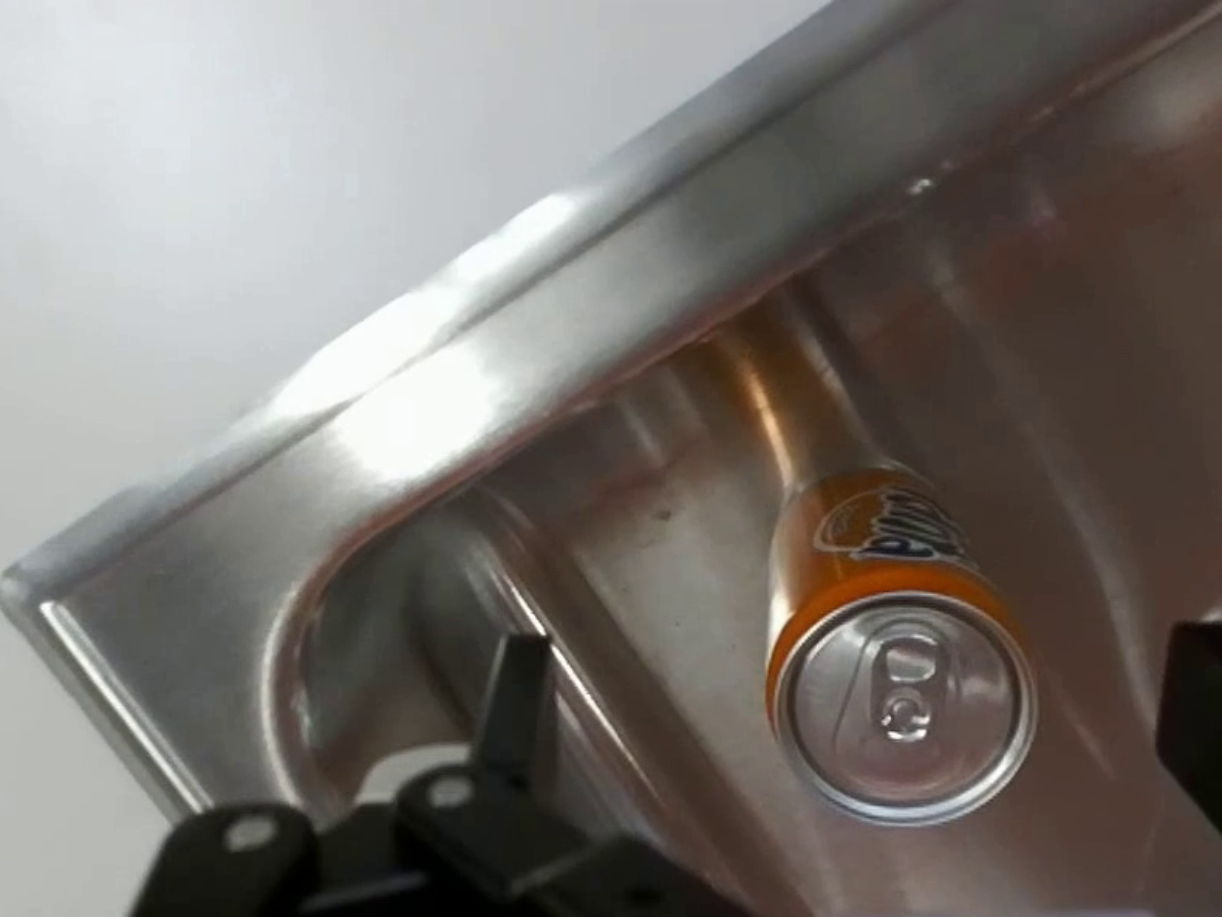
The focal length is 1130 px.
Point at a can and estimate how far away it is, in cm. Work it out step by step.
Position in the image: (901, 678)
Edge pixels: (767, 699), (999, 600)
Size in the image = sqrt((999 - 767)^2 + (699 - 600)^2) = 252 px
True size ≈ 5.2 cm
Depth = focal length * true size / size in the image = 1130 * 5.2 / 252 = 23.3 cm
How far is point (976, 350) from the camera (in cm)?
31.5
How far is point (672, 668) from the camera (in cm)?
34.0
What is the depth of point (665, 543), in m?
0.333
